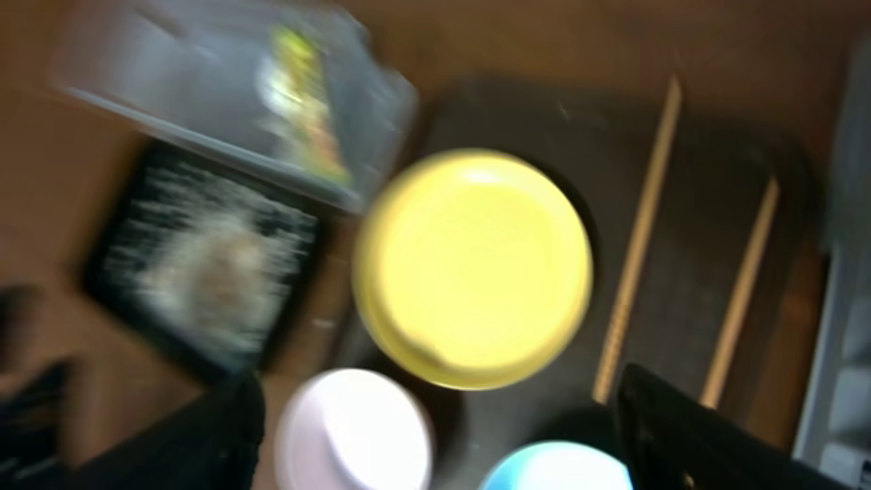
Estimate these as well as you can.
fingertips to the blue bowl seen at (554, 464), forward component along the gripper's pointing direction only, in centimetres?
13.7

is the gripper right of the blue bowl
Answer yes or no.
No.

How far up or down in the gripper frame must the TCP shift to be aligned with the blue bowl, in centimetres? Count down as positive.
18.9

